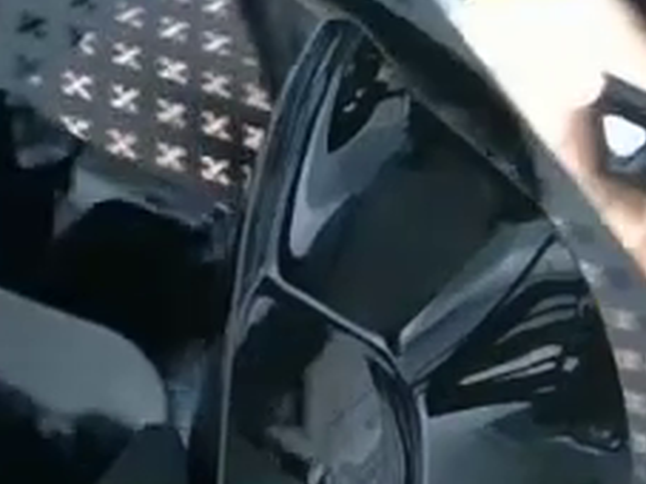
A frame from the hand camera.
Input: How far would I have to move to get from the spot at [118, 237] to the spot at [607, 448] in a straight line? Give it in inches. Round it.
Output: 5 in
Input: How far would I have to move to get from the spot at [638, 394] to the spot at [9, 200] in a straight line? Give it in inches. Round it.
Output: 7 in
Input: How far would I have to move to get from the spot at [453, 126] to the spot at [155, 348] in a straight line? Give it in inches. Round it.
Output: 3 in
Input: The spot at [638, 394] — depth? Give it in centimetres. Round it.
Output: 26 cm
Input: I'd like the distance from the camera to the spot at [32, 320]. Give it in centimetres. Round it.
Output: 15 cm
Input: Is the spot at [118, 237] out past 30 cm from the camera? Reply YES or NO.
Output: NO
